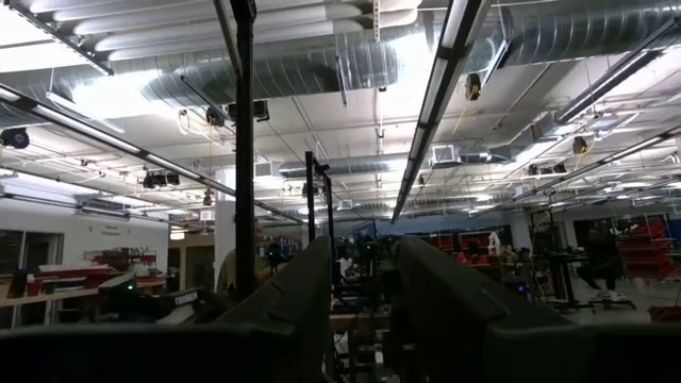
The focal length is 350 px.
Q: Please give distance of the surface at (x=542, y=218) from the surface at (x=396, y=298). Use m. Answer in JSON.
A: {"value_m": 5.56}
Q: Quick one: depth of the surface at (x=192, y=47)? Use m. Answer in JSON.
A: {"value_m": 2.49}
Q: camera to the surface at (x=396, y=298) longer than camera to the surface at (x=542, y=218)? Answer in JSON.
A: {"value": false}
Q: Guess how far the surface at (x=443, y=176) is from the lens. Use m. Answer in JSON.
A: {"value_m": 5.65}
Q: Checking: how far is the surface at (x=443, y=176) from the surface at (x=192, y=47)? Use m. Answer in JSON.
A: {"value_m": 4.29}
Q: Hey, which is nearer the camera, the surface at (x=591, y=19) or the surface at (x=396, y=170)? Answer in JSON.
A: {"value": "surface at (x=591, y=19)"}
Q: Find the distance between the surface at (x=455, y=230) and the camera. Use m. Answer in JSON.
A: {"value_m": 5.51}
